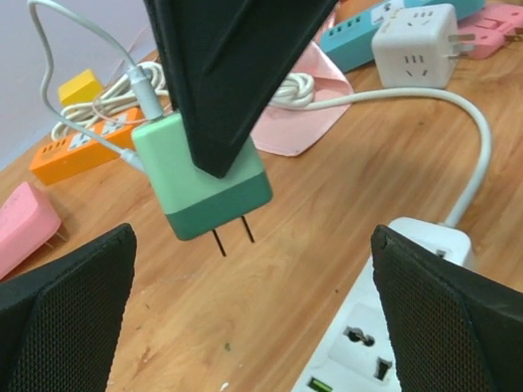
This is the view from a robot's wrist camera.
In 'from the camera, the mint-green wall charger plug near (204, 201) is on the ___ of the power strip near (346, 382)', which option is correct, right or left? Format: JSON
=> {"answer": "left"}
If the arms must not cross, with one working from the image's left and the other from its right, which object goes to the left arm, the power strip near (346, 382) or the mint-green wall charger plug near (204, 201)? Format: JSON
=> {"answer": "the mint-green wall charger plug"}
